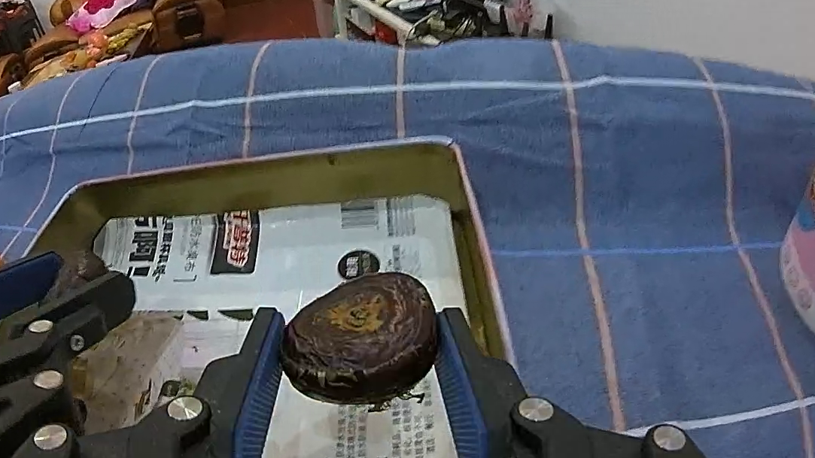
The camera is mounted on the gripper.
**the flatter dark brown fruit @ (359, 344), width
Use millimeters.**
37 mm

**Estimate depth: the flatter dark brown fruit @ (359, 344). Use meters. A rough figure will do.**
0.10 m

